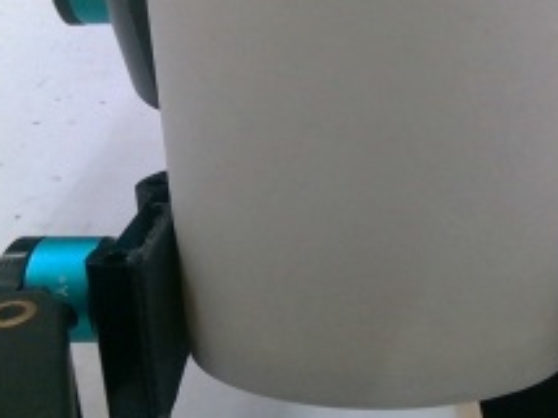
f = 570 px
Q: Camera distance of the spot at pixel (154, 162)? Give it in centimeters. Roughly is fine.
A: 32 centimeters.
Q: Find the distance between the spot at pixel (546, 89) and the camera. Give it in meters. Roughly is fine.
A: 0.07 meters.
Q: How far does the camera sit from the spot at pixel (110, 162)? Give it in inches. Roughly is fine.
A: 12 inches.
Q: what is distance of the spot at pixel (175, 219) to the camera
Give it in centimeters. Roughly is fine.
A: 8 centimeters.
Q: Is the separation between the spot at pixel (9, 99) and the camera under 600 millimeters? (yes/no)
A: Yes.
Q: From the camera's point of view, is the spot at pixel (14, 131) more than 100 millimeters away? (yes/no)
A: Yes.
